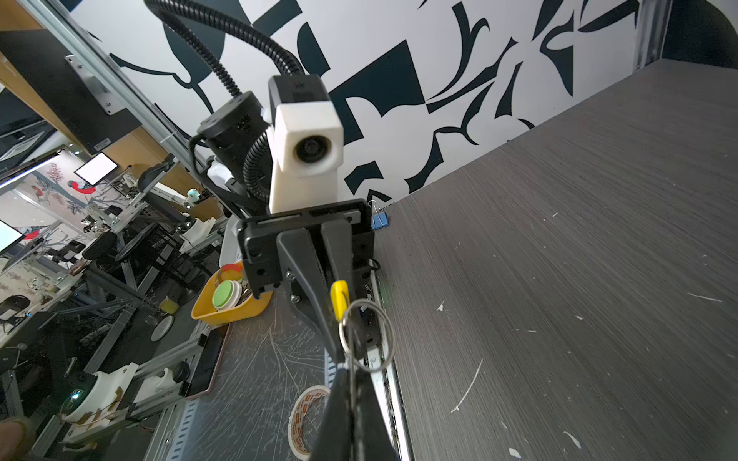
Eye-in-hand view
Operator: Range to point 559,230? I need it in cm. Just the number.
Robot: 42.2
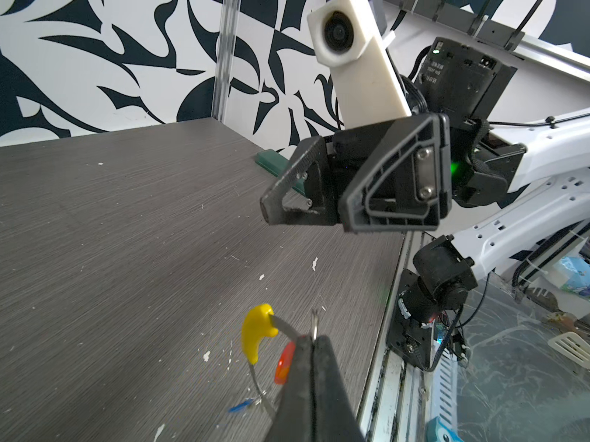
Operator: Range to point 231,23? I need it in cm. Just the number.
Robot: 72.1
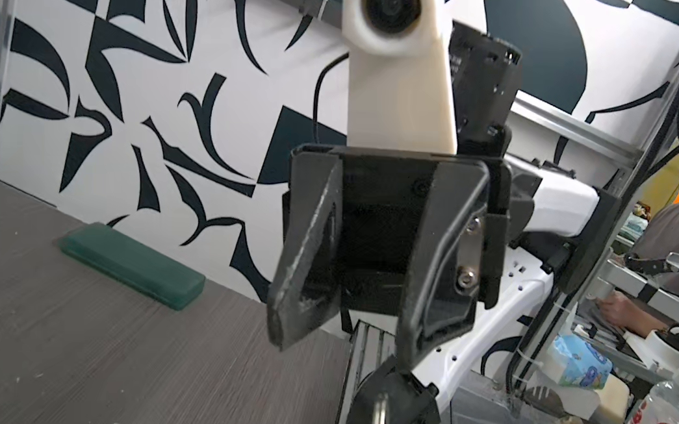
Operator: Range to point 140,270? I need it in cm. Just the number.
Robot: 65.3
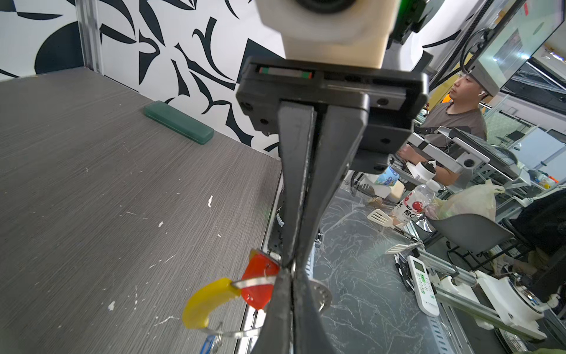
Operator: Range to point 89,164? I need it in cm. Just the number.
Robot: 41.6
